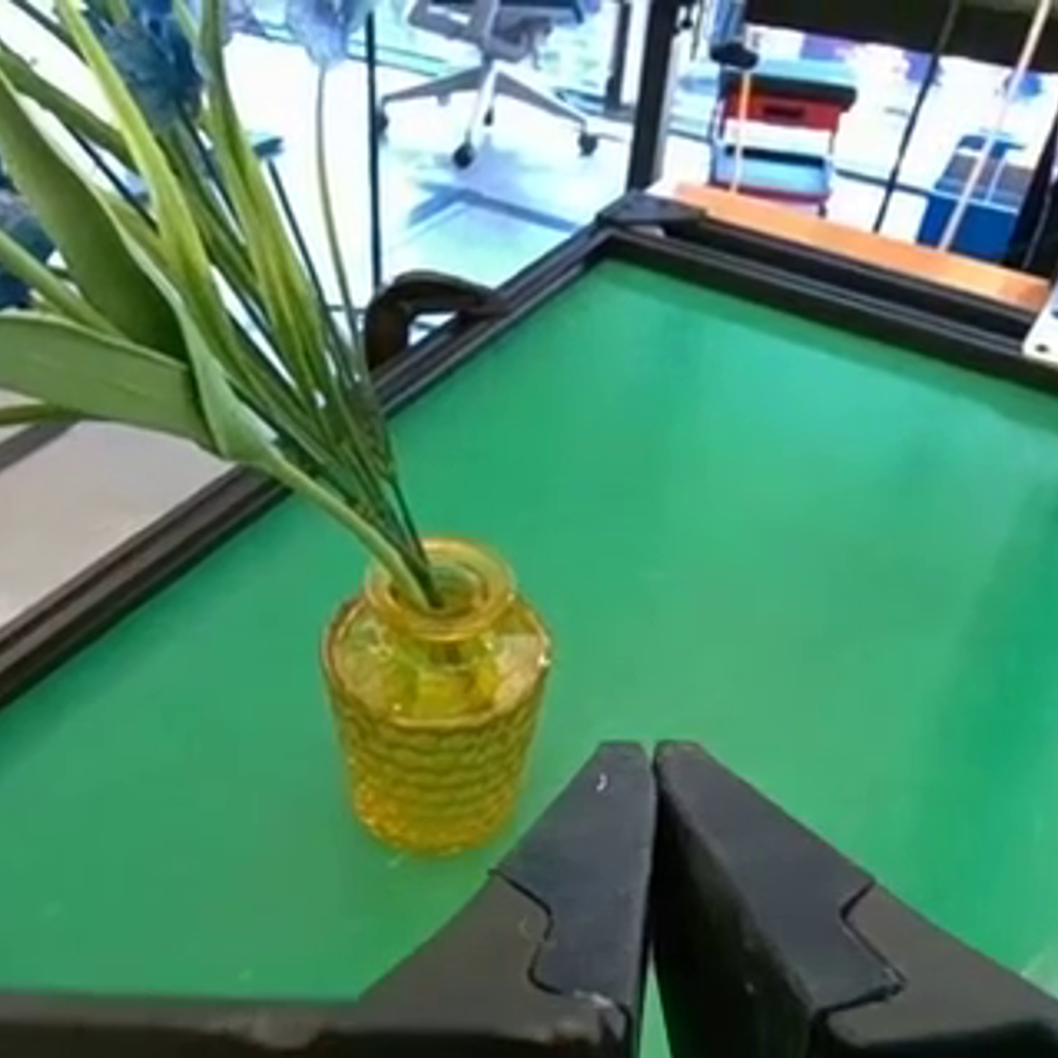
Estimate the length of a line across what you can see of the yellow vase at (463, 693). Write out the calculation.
Physical span ≈ 6.6 cm
Endpoints: (336, 716), (545, 679)
Apparent span = √((545 - 336)² + (716 - 679)²) = 212 px
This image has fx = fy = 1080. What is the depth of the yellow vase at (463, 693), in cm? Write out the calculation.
Distance = focal length · physical span / apparent span = 1080 · 6.6 / 212 = 33.6 cm
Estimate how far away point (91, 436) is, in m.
1.989
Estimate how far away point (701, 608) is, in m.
0.473
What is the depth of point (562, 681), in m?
0.434
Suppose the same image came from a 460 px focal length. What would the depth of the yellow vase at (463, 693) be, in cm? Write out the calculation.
Distance = focal length · physical span / apparent span = 460 · 6.6 / 212 = 14.3 cm
